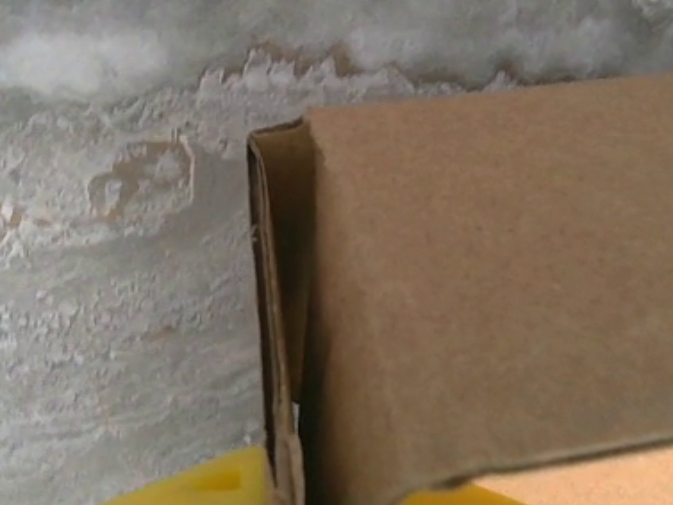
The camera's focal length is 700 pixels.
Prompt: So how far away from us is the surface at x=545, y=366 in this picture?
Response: 6 centimetres

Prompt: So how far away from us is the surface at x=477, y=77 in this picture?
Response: 13 centimetres

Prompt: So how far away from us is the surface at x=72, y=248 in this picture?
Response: 13 centimetres

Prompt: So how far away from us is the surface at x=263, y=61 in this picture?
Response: 13 centimetres

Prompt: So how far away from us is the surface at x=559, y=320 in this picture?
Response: 7 centimetres

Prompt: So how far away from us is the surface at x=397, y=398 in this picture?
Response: 6 centimetres

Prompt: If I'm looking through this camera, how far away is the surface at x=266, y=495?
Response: 7 centimetres

